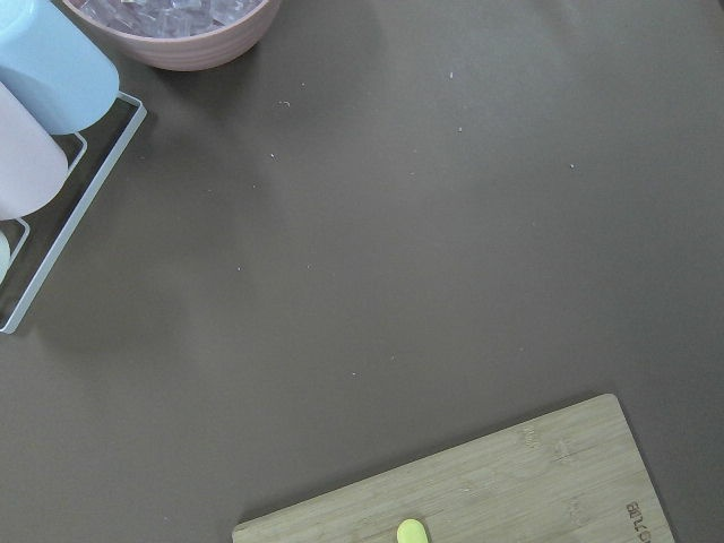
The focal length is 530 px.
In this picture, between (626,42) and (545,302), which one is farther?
(626,42)

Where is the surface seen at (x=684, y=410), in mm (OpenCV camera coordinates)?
(283, 119, 461)

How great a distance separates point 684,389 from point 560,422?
12.7cm

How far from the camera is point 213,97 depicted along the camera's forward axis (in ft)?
1.629

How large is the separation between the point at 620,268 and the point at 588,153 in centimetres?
11.8

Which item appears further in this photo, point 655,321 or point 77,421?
point 655,321

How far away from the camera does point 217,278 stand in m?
0.455

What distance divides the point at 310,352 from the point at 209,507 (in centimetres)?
14.3

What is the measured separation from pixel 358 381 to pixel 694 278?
1.083 ft

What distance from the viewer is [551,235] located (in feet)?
1.612

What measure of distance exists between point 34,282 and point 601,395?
1.594 feet

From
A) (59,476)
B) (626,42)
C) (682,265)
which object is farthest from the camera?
(626,42)

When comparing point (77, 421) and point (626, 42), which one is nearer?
point (77, 421)

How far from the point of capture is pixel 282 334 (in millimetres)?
449

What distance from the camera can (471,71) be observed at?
528mm

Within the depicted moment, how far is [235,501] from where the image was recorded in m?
0.413

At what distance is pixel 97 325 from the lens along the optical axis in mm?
437

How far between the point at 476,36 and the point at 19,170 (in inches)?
16.95

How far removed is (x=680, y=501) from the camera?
441 mm

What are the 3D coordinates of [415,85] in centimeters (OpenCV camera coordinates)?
(5.2, -18.6, 51.8)

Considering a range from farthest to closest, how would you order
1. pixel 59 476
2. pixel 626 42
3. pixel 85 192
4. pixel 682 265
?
pixel 626 42
pixel 682 265
pixel 85 192
pixel 59 476

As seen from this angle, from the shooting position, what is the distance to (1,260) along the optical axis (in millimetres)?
354

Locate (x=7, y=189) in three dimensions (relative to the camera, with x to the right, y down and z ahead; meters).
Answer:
(-0.233, -0.056, 0.344)
